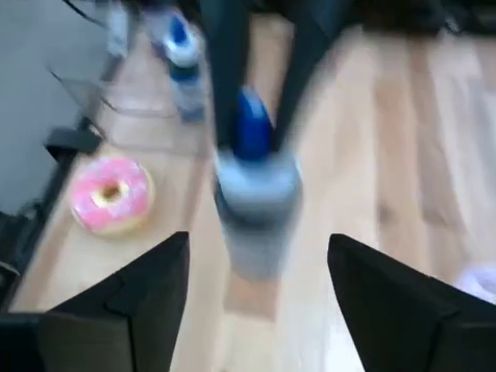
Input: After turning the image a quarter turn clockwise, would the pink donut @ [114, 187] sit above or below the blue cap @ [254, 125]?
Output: Above.
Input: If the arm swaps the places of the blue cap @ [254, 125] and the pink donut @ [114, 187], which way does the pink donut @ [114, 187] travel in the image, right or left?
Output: Right.
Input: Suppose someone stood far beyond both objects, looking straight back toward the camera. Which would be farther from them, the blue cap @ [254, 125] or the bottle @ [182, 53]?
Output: The blue cap.
